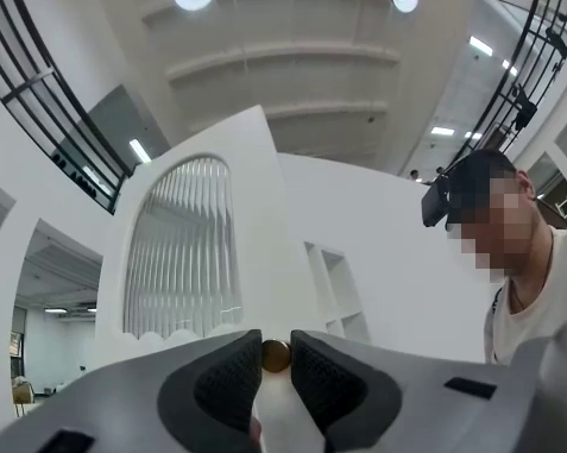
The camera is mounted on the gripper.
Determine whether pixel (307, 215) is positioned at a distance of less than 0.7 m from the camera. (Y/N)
N
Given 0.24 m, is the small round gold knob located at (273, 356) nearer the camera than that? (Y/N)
Y
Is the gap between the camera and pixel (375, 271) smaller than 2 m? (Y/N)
Y
